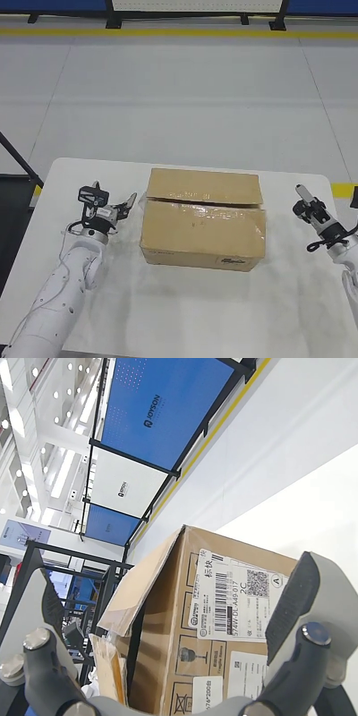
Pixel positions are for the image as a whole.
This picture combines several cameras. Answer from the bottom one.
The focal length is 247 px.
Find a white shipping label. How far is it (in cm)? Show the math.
Pixel: (237, 600)
Edges: (220, 640), (244, 563)
Size in the image = sqrt((244 - 220)^2 + (640 - 563)^2) = 81 px
Real size ≈ 7.7 cm
Distance = focal length * real size / size in the image = 247 * 7.7 / 81 = 23.5 cm
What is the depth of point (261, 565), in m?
0.26
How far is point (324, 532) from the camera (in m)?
0.28
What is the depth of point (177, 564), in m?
0.23
